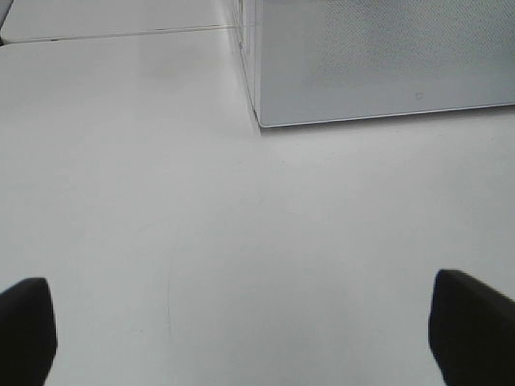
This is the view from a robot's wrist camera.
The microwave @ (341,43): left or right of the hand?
Right for the microwave @ (341,43).
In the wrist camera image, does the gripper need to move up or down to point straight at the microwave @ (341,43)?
Up from the camera's view.
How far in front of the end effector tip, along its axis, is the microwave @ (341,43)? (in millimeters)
The microwave @ (341,43) is 384 millimeters ahead.
